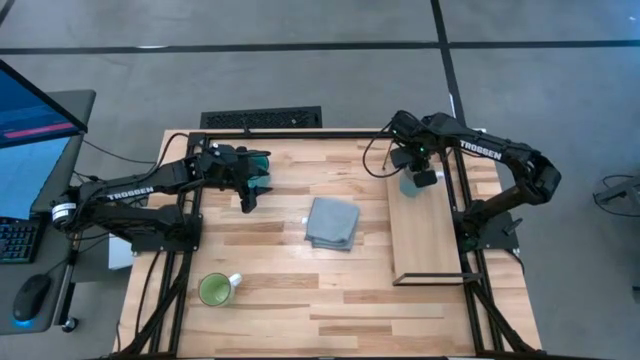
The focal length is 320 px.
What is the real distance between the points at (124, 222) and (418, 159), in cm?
79.4
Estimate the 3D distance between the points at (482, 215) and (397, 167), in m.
0.266
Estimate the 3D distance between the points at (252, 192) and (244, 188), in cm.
3.5
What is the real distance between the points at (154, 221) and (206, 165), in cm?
25.6
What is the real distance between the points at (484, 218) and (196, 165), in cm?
77.1
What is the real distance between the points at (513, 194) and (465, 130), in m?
0.189
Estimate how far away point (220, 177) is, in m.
0.805
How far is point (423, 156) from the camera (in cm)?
86.2
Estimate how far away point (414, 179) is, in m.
0.912
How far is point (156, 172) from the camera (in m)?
0.736
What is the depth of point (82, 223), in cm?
70.2
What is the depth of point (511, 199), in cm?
75.8
